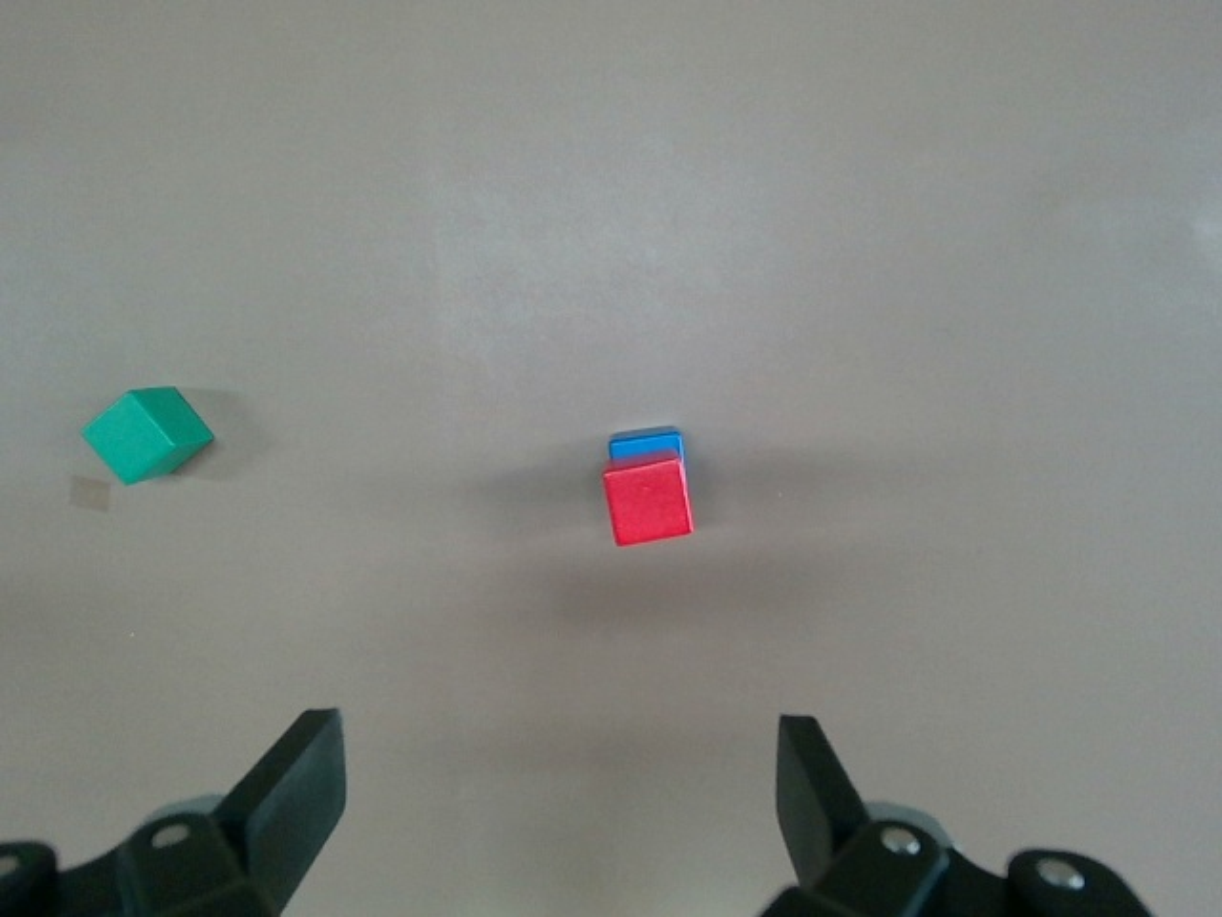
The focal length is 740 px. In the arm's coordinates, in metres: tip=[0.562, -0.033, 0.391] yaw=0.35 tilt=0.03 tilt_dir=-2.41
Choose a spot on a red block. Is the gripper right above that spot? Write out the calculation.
Red block: at (646, 486)
Spot straight below the gripper: (605, 497)
Error right in the picture: about 0.025 m
Error up in the picture: about 0.007 m
Picture right, in the arm's axes = (cos(yaw), sin(yaw)) = (cos(0.35), sin(0.35)) = (0.939, 0.343)
Picture up, in the arm's axes = (-sin(yaw), cos(yaw)) = (-0.343, 0.939)
Move = error right * picture right + error up * picture up = 0.025 * (0.939, 0.343) + 0.007 * (-0.343, 0.939) = (0.021, 0.015) m
New position = tip + move = (0.562, -0.033) + (0.021, 0.015) = (0.583, -0.018) m
Length of the move = sqrt(0.021^2 + 0.015^2) = 0.026 m
Lined up (within 0.02 m)? 0.026 >= 0.02, so no
